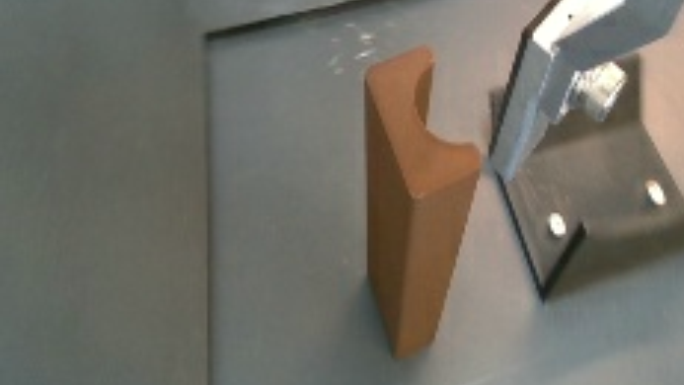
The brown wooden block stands 6 inches high.
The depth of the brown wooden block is 6 inches.
